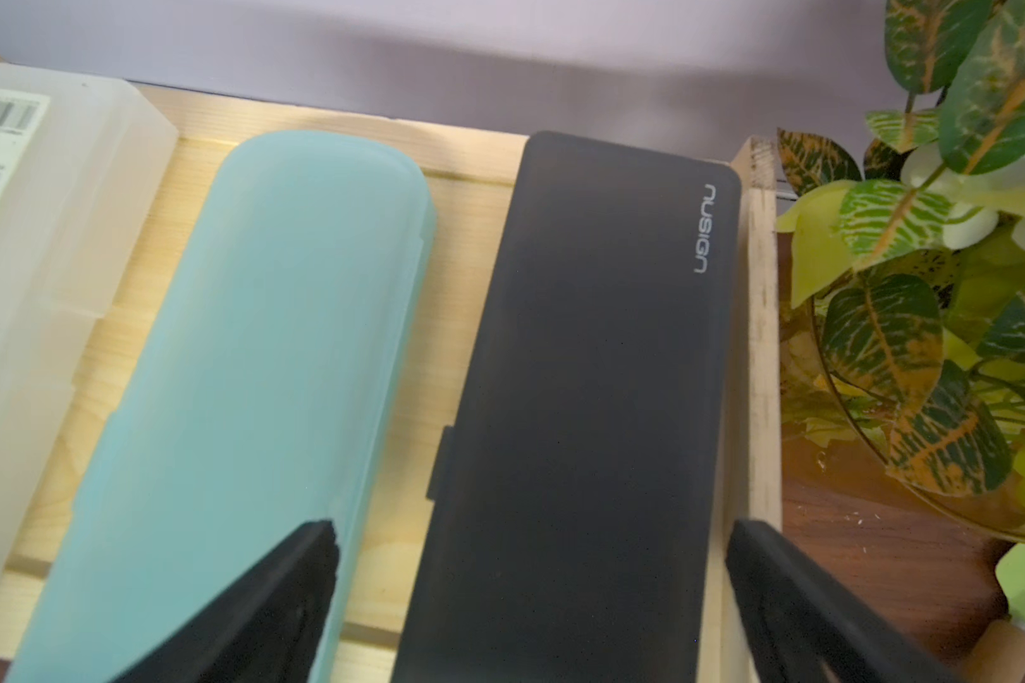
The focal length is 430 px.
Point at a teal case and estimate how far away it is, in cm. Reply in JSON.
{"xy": [241, 441], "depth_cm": 13.0}
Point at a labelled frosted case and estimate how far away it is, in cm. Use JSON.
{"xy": [30, 157], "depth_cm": 14.6}
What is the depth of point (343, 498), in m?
0.125
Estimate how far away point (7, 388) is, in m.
0.131
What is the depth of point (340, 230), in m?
0.151
